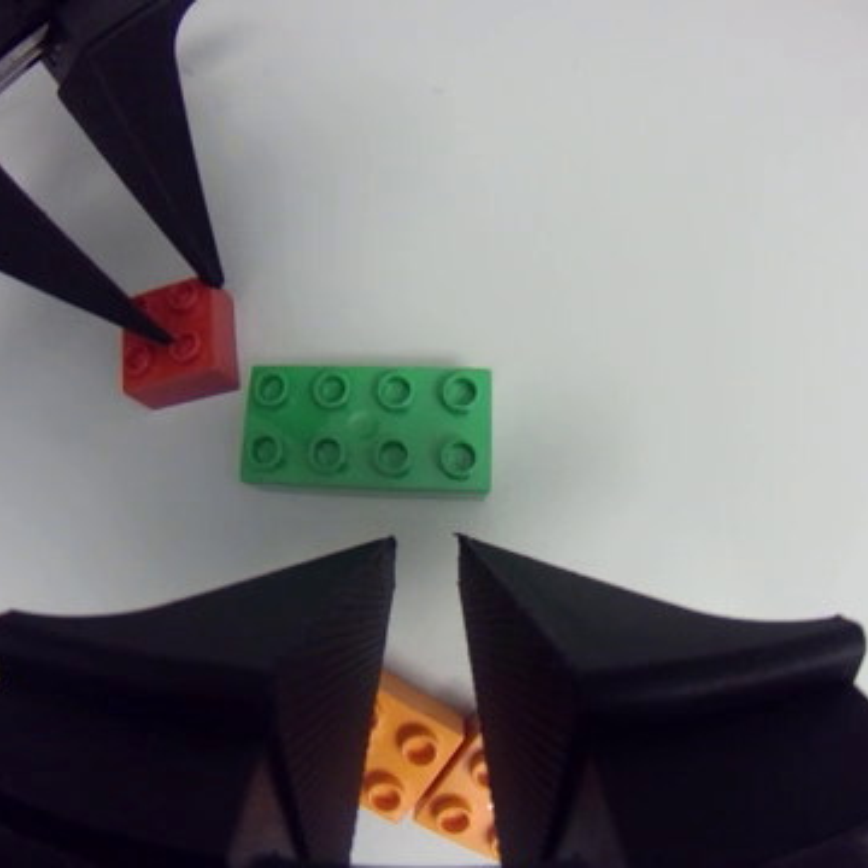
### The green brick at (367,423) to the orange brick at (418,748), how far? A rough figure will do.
Approximately 3 in.

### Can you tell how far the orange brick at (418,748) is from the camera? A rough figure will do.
Approximately 5 in.

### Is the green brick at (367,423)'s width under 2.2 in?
yes

